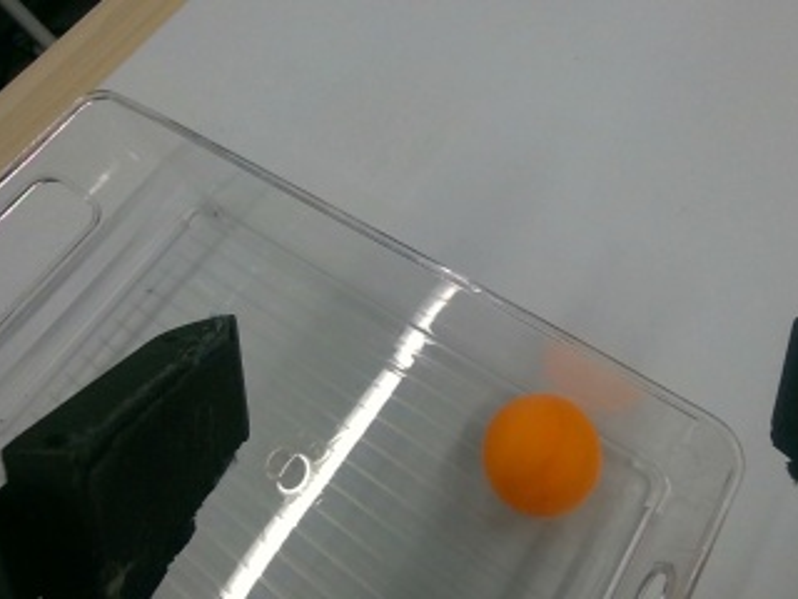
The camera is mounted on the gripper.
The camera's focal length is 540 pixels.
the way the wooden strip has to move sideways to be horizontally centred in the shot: right.
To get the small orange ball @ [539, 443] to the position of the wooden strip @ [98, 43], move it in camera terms 27.1 cm to the left, 21.9 cm up and 19.4 cm forward.
